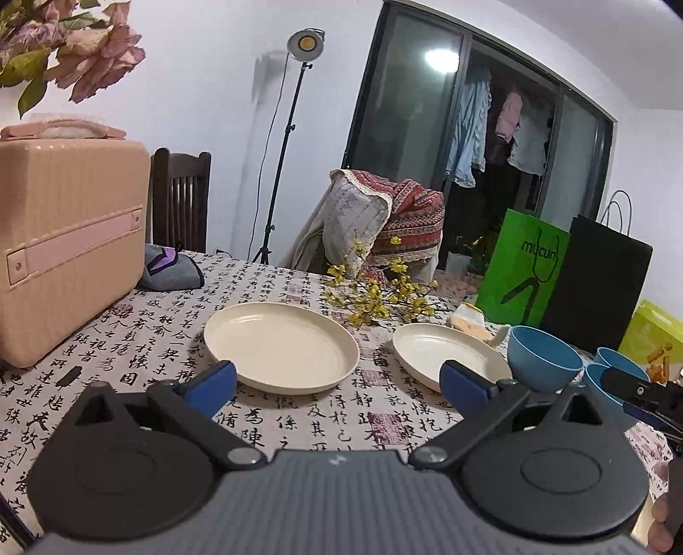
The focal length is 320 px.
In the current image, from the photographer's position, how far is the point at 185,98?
136.7cm

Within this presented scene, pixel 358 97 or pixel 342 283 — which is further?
pixel 358 97

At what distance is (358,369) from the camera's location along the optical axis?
42.8cm

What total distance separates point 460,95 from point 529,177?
1726 millimetres

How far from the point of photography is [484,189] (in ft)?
10.60

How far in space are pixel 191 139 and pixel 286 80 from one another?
0.64m

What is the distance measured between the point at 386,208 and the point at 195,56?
1402 mm

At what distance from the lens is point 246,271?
0.67 meters

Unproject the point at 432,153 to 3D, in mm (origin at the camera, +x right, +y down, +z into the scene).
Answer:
(664, -930, 2069)

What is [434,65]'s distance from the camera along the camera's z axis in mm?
1829

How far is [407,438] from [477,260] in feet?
13.27

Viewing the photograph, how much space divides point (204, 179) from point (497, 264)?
1.02 m

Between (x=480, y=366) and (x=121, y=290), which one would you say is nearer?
(x=121, y=290)

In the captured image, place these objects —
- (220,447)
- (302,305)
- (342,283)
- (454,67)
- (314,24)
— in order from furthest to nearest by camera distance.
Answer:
(454,67) > (314,24) > (342,283) > (302,305) > (220,447)

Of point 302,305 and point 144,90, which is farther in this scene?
point 144,90

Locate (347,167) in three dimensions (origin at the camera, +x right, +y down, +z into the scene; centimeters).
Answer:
(5.5, -75.6, 197.6)

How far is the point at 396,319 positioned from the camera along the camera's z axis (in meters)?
0.61

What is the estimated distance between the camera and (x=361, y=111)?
74.12 inches

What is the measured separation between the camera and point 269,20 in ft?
4.54

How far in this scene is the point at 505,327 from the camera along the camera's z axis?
0.53 metres

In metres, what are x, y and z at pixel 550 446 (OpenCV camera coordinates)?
(0.047, 0.036, 0.053)

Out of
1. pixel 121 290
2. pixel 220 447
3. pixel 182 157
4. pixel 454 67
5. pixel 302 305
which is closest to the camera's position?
pixel 220 447

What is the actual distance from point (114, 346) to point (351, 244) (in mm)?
843
